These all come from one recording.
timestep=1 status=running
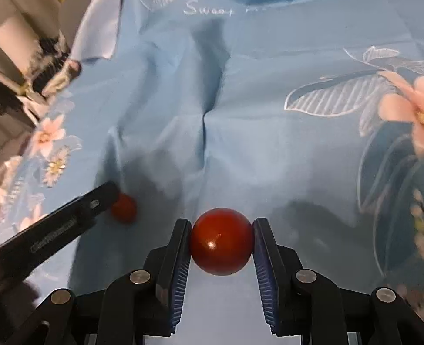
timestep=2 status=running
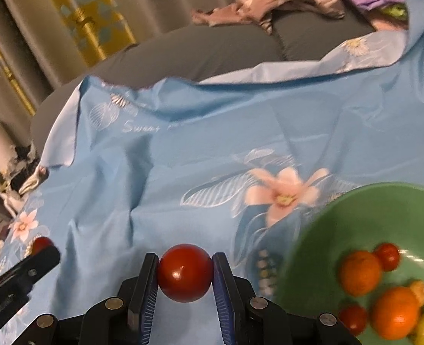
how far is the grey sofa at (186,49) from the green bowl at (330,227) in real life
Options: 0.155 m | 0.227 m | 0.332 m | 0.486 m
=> 0.486 m
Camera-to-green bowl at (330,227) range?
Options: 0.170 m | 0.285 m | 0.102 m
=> 0.170 m
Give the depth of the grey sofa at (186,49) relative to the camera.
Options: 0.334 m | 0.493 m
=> 0.493 m
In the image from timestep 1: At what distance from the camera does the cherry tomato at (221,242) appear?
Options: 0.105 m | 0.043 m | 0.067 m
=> 0.105 m
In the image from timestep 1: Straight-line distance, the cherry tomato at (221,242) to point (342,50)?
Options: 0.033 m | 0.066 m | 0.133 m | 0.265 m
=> 0.265 m
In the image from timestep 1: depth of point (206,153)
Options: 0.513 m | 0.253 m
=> 0.253 m
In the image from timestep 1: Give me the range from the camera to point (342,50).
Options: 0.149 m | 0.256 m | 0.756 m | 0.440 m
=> 0.256 m
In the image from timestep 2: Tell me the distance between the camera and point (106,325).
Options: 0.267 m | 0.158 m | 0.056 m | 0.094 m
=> 0.056 m
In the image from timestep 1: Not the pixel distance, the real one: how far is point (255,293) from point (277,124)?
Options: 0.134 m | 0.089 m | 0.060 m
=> 0.134 m
